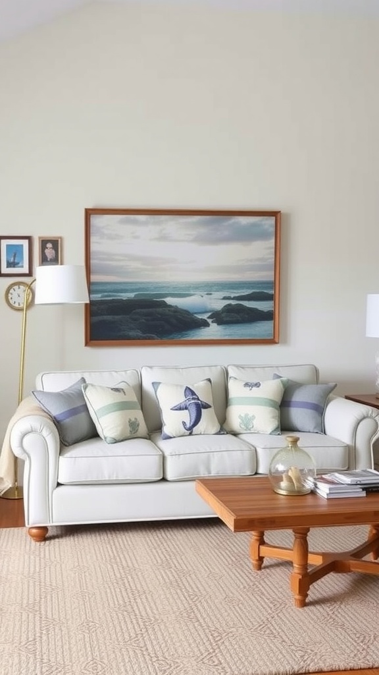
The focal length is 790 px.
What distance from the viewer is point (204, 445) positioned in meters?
4.44

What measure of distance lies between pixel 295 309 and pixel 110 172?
1.64m

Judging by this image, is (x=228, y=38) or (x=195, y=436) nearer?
(x=195, y=436)

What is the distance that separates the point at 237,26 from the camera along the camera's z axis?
218 inches

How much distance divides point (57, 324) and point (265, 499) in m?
2.49

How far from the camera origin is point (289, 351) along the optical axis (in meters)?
5.73

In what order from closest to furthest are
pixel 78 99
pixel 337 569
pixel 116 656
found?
pixel 116 656
pixel 337 569
pixel 78 99

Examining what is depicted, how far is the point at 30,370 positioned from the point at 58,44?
2213 millimetres

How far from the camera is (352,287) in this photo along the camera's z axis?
5.79 meters

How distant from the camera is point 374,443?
5891mm

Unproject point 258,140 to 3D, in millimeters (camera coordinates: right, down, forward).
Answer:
(489, -1401, 5605)

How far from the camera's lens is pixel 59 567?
3.76 m

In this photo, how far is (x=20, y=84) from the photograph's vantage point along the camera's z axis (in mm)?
5293

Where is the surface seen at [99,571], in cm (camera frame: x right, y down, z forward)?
(-42, 110, 370)

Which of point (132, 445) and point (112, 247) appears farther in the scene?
point (112, 247)

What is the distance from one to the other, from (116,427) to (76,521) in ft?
1.86

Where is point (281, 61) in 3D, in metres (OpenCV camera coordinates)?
(0.65, -1.96, 5.61)

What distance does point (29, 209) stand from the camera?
211 inches

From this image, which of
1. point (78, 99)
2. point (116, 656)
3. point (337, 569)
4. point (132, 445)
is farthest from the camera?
point (78, 99)

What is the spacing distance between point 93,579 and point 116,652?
30.3 inches

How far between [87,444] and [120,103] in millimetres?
2425

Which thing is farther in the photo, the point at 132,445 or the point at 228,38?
the point at 228,38

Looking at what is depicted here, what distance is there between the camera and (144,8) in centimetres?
539
